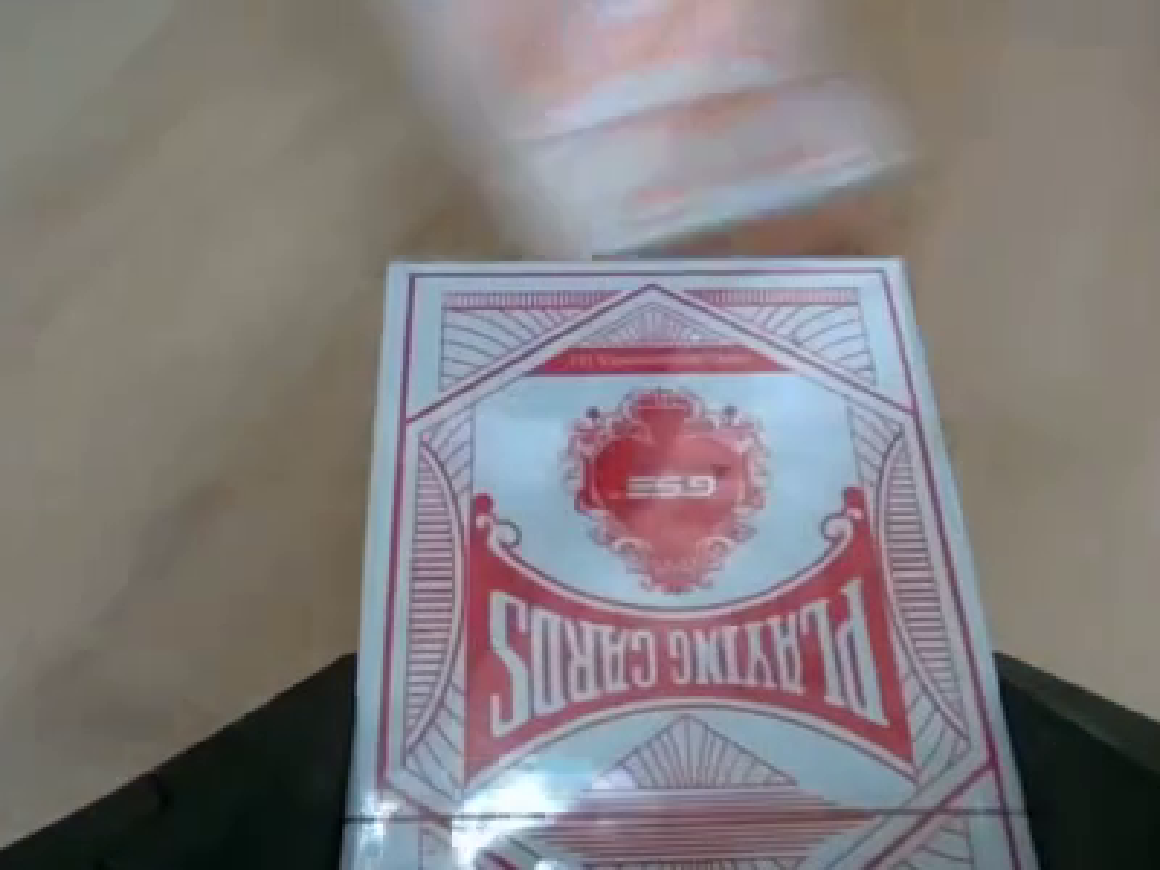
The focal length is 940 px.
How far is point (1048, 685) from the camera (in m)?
0.09
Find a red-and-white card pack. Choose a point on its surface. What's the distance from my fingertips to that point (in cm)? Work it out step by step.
Where the fingertips would meet: at (684, 695), depth ≈ 11.0 cm
Red-and-white card pack: at (691, 836), depth ≈ 8.6 cm
Forward = object depth - fingertip depth = 8.6 - 11.0 = -2.4 cm
Right of the fingertips ≈ -0.2 cm
Down from the fingertips ≈ 0.9 cm
Straight-line distance = sqrt(forward^2 + right^2 + down^2) = sqrt((-2.4)^2 + (-0.2)^2 + 0.9^2) = 2.6 cm
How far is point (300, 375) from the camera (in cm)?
12.2
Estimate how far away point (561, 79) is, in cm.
13.4
